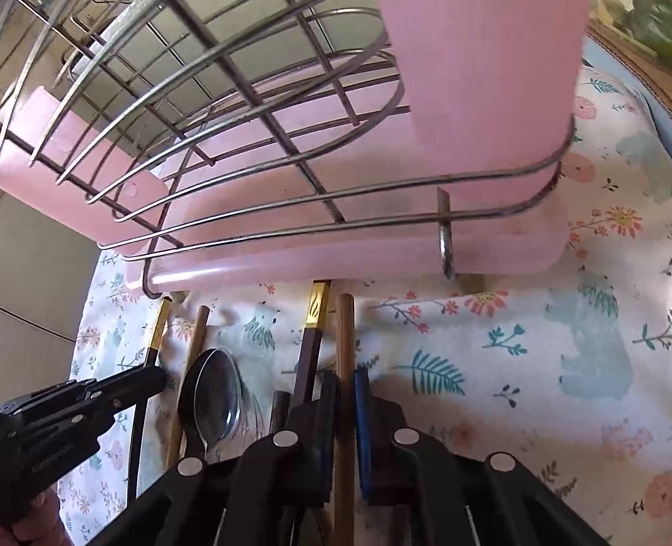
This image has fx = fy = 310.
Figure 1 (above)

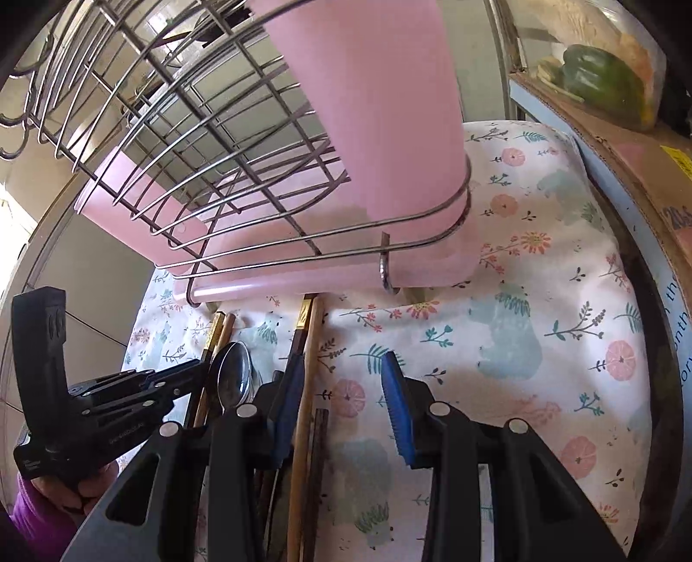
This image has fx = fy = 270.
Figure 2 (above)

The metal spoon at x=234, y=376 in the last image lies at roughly 0.171 m from the camera.
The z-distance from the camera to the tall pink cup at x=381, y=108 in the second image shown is 0.068 m.
